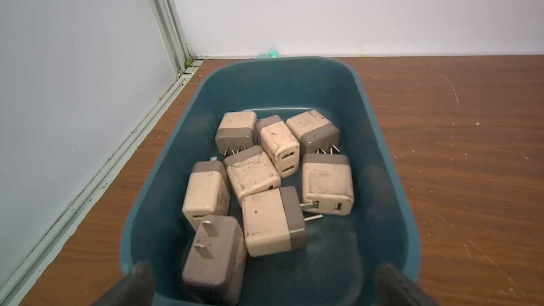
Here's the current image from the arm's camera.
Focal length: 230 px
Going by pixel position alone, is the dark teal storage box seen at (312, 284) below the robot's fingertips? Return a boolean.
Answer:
true
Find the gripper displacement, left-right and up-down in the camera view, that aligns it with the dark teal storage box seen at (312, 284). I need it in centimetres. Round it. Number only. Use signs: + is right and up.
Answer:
(+3, -7)
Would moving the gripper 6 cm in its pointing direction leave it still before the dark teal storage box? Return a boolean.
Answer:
false
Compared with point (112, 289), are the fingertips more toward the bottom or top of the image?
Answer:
top
